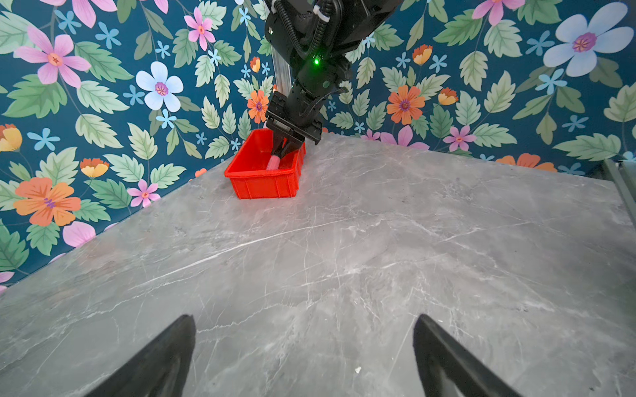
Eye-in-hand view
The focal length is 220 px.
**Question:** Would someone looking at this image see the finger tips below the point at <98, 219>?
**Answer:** yes

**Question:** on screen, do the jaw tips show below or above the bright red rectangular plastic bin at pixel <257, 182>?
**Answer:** below

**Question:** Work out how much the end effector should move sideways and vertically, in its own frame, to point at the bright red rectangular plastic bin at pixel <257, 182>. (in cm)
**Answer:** left 8.8 cm and down 7.0 cm

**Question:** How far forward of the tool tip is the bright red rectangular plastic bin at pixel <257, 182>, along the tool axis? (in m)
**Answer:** about 0.323 m

